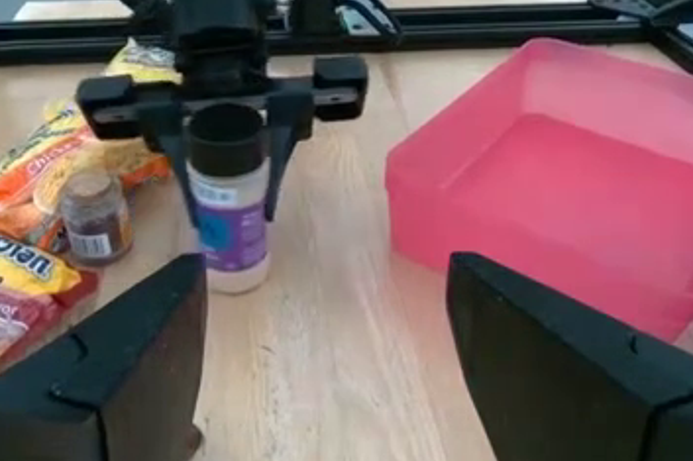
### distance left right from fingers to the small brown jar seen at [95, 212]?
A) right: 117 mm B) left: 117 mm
B) left: 117 mm

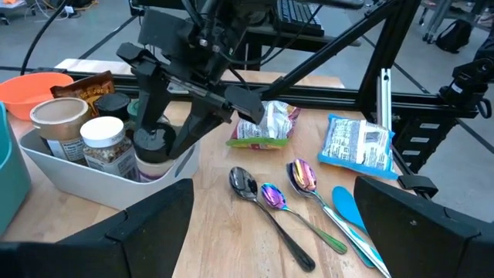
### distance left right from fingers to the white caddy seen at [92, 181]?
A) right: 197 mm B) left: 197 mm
B) left: 197 mm

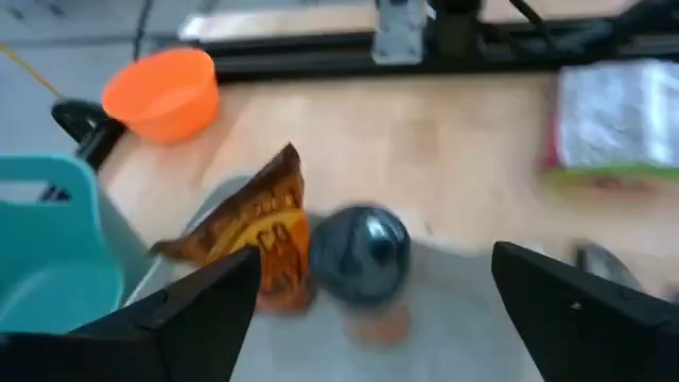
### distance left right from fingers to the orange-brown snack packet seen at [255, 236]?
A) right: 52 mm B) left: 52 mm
B) left: 52 mm

